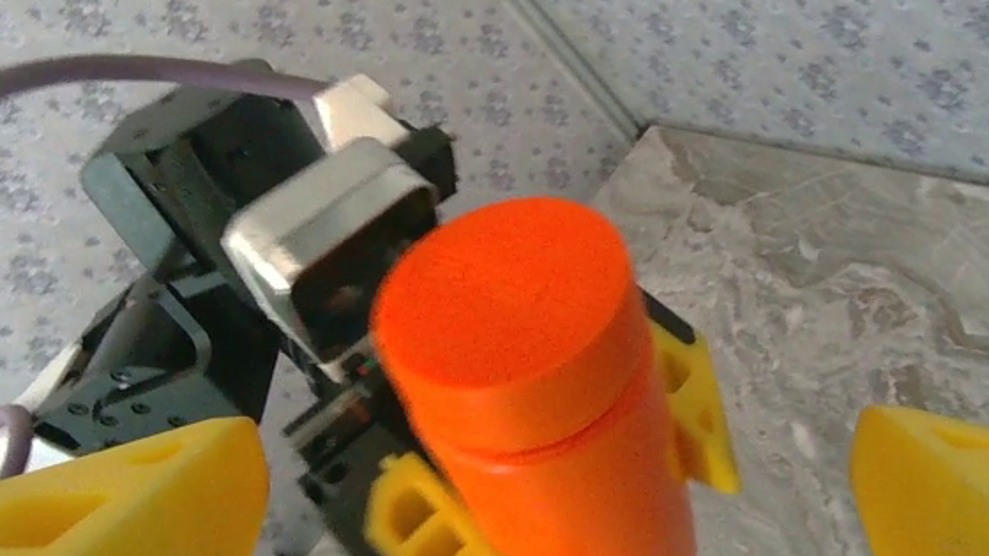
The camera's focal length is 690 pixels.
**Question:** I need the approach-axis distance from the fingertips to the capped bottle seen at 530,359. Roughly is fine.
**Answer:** 2 cm

